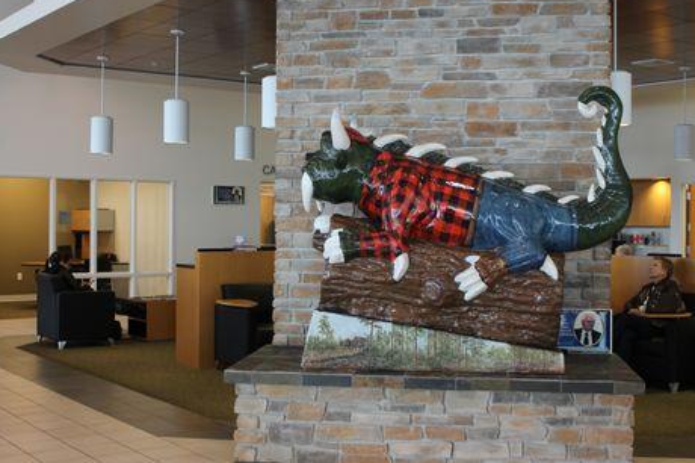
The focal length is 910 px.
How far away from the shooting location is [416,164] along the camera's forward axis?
16.9ft

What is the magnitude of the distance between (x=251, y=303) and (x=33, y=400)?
2.12 meters

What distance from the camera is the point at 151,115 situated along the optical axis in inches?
566

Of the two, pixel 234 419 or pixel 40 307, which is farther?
pixel 40 307

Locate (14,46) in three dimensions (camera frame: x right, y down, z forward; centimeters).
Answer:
(-296, -164, 811)

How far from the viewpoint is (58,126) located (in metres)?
13.4

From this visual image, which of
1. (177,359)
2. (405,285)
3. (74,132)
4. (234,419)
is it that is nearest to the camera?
(405,285)

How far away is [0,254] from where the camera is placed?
16.6m

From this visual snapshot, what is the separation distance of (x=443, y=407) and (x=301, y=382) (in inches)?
30.8

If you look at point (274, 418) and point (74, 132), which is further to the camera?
point (74, 132)

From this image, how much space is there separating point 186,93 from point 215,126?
0.72 metres

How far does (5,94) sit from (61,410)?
24.6ft

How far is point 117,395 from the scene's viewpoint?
7318 mm

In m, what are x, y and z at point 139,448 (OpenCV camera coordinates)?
(-1.26, 1.32, 5.60)

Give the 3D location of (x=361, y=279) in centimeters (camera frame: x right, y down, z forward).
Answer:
(8, 26, 507)

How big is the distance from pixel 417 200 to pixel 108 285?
10.2 m

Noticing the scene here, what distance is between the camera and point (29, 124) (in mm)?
13131

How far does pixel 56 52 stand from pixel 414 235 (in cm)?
498

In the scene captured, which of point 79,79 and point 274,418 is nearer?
point 274,418

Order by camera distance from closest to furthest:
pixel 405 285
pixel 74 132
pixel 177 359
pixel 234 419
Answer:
pixel 405 285, pixel 234 419, pixel 177 359, pixel 74 132

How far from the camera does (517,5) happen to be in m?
5.56

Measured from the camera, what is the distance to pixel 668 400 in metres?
7.44

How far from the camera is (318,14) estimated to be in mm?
5745
